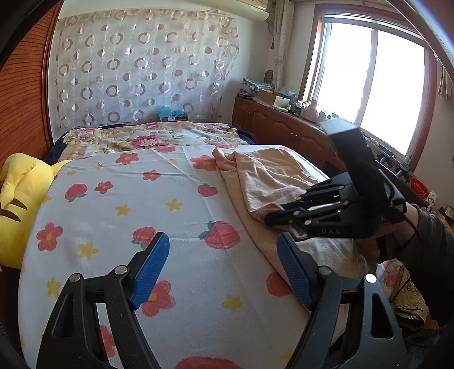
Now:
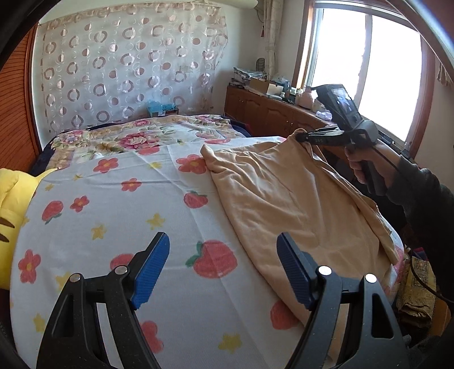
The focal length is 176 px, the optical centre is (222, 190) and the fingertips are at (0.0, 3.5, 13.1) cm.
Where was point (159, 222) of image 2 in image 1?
[177, 205]
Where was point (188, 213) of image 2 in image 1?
[201, 200]
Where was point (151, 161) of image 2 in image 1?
[168, 158]
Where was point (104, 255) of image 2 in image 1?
[128, 228]
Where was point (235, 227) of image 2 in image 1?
[240, 213]
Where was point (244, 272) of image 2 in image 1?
[246, 247]
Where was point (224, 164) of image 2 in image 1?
[232, 164]
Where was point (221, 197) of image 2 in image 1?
[229, 189]
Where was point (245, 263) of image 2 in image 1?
[247, 240]
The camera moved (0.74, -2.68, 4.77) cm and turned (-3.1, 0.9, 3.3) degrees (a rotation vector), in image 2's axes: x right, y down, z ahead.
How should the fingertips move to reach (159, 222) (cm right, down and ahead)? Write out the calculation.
Match in image 1: (177, 205)
Lens distortion: small
Corrected for the turn = (177, 205) rotated by (3.1, -0.9, -3.3) degrees = (175, 198)
Parallax in y = 198 - 222 = -24 px
Pixels from centre = 198 - 190 = 8 px
Depth = (focal length * move down - pixels from centre * move ahead) / parallax = (176 * (-2.68) - 8 * 4.77) / (-24) = (-471.68 - 38.16) / (-24) = -509.84 / (-24) = 21.2 cm
Right of the camera ≈ -8.1 cm
Down from the camera ≈ 4.1 cm
Offset = (right, down, depth) - fingertips = (-8.1, 4.1, 21.2) - (0.0, 3.5, 13.1) = (-8.1, 0.6, 8.1) cm
Between the fingers? no
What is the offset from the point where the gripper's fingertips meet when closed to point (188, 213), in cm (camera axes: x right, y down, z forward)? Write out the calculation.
Match in image 1: (201, 200)
Lens distortion: small
Corrected for the turn = (201, 200) rotated by (3.1, -0.9, -3.3) degrees = (199, 192)
Parallax in y = 192 - 213 = -21 px
Pixels from centre = 192 - 190 = 2 px
Depth = (focal length * move down - pixels from centre * move ahead) / parallax = (176 * (-2.68) - 2 * 4.77) / (-21) = (-471.68 - 9.54) / (-21) = -481.22 / (-21) = 22.9 cm
Right of the camera ≈ -4.6 cm
Down from the camera ≈ 3.0 cm
Offset = (right, down, depth) - fingertips = (-4.6, 3.0, 22.9) - (0.0, 3.5, 13.1) = (-4.6, -0.5, 9.8) cm
Between the fingers? no
